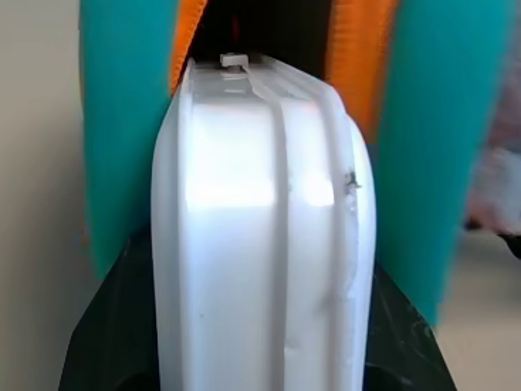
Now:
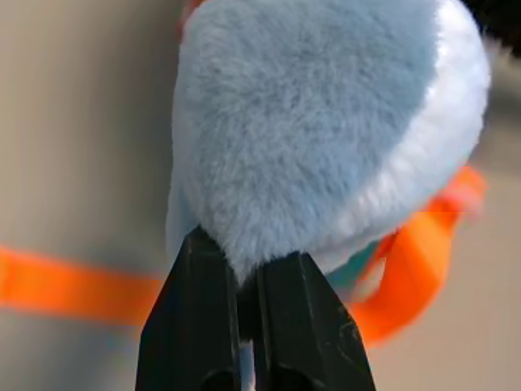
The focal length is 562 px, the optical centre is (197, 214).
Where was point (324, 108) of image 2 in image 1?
out of view
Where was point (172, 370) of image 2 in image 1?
on the gripper
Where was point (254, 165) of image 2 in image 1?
out of view
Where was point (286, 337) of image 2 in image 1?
on the gripper
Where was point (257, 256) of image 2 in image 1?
moved
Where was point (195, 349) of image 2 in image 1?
on the gripper
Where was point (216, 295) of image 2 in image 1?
on the gripper
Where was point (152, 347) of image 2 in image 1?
on the gripper
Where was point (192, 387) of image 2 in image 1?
on the gripper
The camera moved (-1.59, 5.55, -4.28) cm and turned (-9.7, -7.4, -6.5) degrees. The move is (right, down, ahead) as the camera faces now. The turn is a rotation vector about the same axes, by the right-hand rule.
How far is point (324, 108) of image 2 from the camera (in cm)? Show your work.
In image 1: out of view, so can't triangulate
Estimated depth ≈ 10.7 cm
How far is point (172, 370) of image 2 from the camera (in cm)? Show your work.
In image 1: it moves with the camera, so can't triangulate
Estimated depth ≈ 7.8 cm
